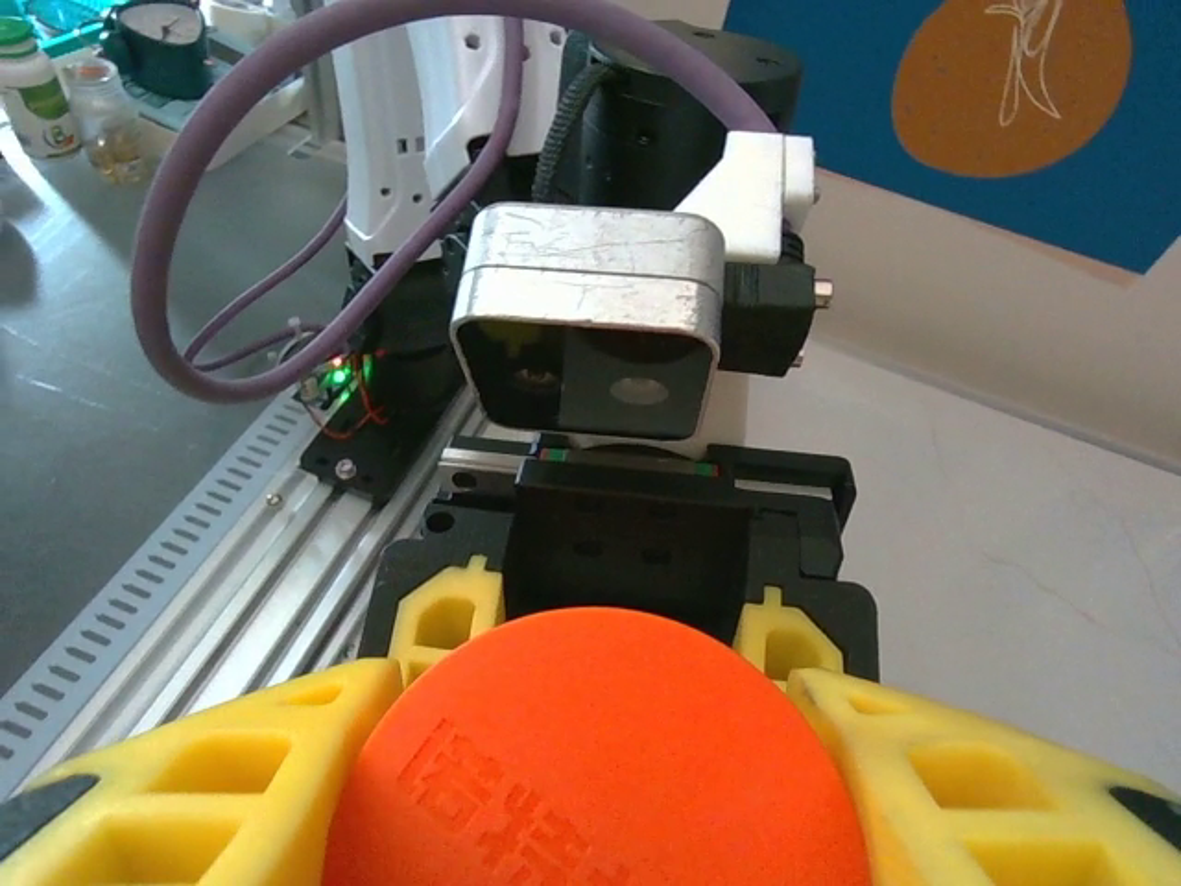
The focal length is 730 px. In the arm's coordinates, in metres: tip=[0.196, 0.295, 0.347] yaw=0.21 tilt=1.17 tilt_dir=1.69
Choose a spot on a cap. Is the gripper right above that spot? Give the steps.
Cap: at (609, 757)
Going straight down, the gripper lands at: (597, 702)
Error right in the picture ≈ -0.003 m
Error up in the picture ≈ -0.014 m
Picture right, in the arm's axes = (cos(yaw), sin(yaw)) = (cos(0.21), sin(0.21)) = (0.978, 0.208)
Picture up, in the arm's axes = (-sin(yaw), cos(yaw)) = (-0.208, 0.978)
Move = error right × picture right + error up × picture up = -0.003 × (0.978, 0.208) + (-0.014) × (-0.208, 0.978) = (0.000, -0.014) m
Goal = tip + move = (0.196, 0.295) + (0.000, -0.014) = (0.196, 0.281) m
Distance to move = √(0.000² + (-0.014)²) = 0.014 m
Lined up (within 0.02 m)? 0.014 < 0.02, so yes
